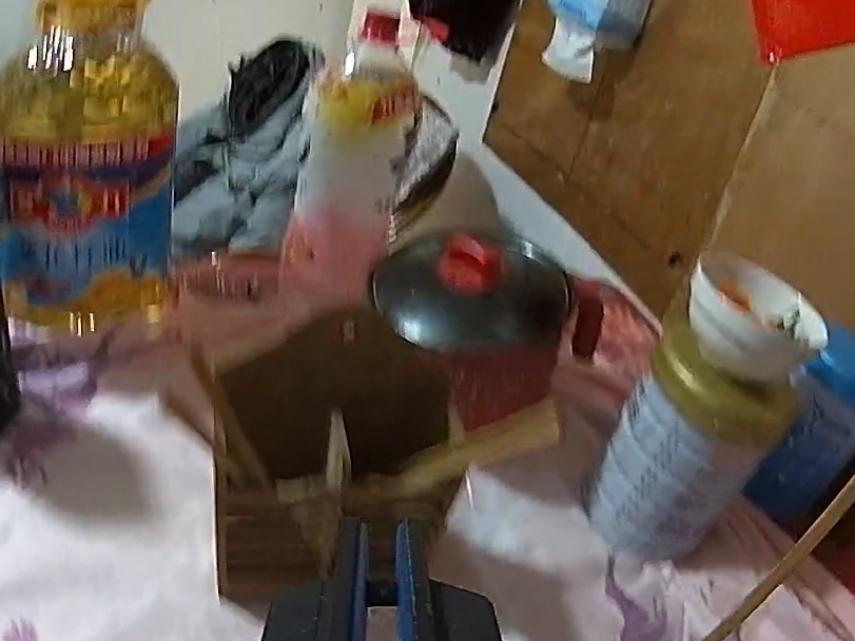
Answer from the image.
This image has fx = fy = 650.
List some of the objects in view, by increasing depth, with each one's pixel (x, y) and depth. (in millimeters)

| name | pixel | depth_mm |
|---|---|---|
| white bowl | [747, 322] | 385 |
| wooden utensil box | [391, 395] | 393 |
| metal can | [661, 483] | 466 |
| pink white plastic bottle | [361, 116] | 502 |

